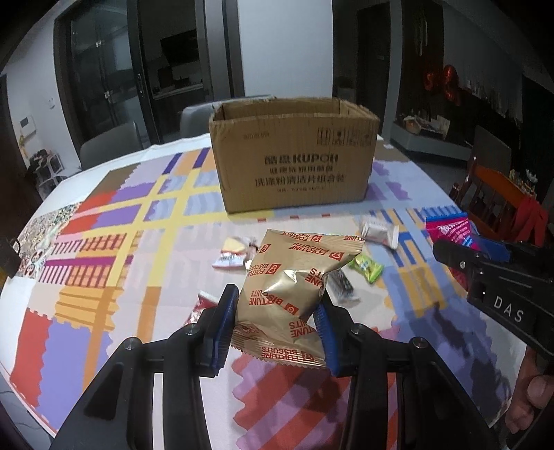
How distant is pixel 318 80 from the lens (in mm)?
1120

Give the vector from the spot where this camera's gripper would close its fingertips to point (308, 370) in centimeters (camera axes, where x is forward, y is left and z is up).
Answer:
(4.3, -3.3, -9.5)

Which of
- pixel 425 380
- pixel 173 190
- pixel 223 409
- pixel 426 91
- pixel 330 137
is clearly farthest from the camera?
pixel 426 91

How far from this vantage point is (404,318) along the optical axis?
0.654 ft

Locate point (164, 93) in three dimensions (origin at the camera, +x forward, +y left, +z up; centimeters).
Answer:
(248.9, 173.4, 223.6)

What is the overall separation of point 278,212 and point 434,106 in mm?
2846

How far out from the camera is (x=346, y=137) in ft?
0.834

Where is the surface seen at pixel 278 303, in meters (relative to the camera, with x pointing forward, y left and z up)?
(0.089, -0.002, -0.030)

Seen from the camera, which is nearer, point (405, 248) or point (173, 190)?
point (405, 248)

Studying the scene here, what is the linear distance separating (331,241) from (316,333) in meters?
0.047

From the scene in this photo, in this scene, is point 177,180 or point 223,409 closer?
point 223,409

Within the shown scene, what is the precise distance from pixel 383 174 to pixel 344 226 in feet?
0.684

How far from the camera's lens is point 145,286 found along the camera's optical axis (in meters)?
0.245

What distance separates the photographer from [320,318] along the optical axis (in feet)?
0.302

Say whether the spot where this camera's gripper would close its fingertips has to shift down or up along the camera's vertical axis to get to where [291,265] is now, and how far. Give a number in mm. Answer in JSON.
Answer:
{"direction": "up", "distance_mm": 21}

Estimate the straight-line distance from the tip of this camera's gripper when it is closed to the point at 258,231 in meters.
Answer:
0.184

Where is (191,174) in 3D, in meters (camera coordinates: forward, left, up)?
(0.448, 0.189, 0.138)

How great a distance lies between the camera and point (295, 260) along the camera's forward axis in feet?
0.334

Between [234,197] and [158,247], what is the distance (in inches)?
5.62

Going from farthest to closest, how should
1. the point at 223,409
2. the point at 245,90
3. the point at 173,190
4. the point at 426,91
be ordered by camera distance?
the point at 426,91
the point at 245,90
the point at 173,190
the point at 223,409

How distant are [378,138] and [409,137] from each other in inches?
68.73

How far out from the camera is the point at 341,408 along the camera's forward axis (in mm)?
141

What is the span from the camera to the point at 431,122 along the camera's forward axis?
176.1 cm

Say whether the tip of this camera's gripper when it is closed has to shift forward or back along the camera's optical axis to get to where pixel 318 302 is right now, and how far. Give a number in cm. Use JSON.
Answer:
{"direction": "back", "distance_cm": 3.8}

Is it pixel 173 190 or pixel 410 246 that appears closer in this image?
pixel 410 246

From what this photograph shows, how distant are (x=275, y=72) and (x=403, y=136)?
161.4 cm

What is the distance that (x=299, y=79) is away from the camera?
3.654ft
